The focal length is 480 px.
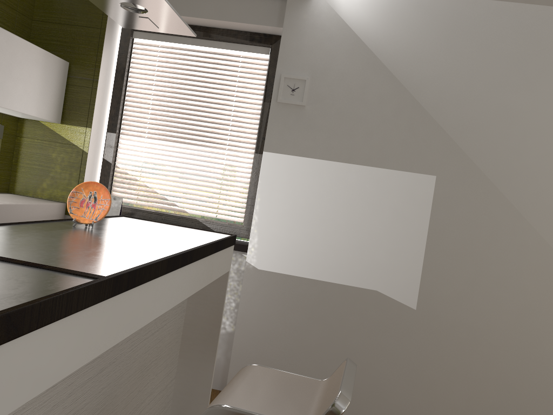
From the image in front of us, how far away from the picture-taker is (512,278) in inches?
115

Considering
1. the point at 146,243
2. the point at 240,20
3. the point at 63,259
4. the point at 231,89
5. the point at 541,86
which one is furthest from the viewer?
the point at 231,89

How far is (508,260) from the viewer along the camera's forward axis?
9.57ft

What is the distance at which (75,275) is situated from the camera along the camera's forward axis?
1139mm

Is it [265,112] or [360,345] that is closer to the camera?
[360,345]

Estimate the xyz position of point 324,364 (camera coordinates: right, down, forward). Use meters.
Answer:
(0.31, 1.00, 3.06)

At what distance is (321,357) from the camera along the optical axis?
3.07m

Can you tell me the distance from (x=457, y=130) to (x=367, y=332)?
1.38 m

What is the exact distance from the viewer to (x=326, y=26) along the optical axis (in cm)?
303

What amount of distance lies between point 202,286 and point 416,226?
4.97ft

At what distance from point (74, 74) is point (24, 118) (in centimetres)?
49

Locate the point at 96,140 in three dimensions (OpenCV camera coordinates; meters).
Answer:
(-1.30, -0.49, 3.46)

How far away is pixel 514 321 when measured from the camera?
2.92 metres

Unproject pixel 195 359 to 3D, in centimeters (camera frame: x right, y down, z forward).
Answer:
(-44, 83, 261)

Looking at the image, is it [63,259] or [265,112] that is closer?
[63,259]

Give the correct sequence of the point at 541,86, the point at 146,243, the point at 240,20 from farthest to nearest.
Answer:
the point at 240,20 → the point at 541,86 → the point at 146,243

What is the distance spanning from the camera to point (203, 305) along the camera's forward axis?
2603 millimetres

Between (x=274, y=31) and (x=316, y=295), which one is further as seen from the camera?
(x=274, y=31)

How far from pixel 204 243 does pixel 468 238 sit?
68.6 inches

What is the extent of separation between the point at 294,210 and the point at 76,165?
1.58 meters

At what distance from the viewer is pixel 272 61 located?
335 centimetres

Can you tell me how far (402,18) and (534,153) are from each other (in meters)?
1.15

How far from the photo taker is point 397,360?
3.01 metres
